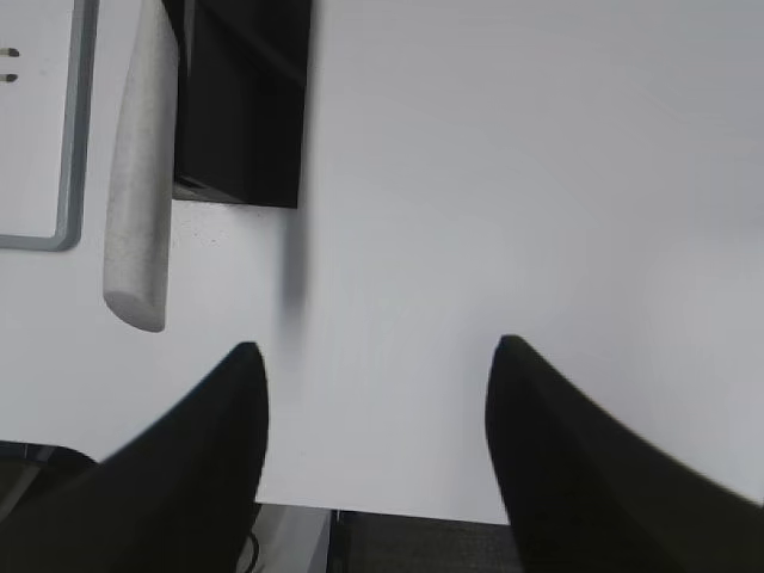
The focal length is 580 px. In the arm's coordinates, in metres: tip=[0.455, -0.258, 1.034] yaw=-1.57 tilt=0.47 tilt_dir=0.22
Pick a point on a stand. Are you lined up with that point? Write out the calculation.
Stand: pixel (245, 109)
Where the gripper would land: (415, 318)
Gap right in the picture: about -0.093 m
Gap up in the picture: about 0.121 m
Picture right, in the arm's axes = (cos(yaw), sin(yaw)) = (cos(-1.57), sin(-1.57)) = (0.001, -1.000)
Picture up, in the arm's axes = (-sin(yaw), cos(yaw)) = (1.000, 0.001)
Move = gap right * picture right + gap up * picture up = -0.093 * (0.001, -1.000) + 0.121 * (1.000, 0.001) = (0.121, 0.093) m
Target = tip + move = (0.455, -0.258) + (0.121, 0.093) = (0.576, -0.165) m
Distance to move = sqrt(0.121^2 + 0.093^2) = 0.153 m
Lined up (within 0.02 m)? 0.153 >= 0.02, so no
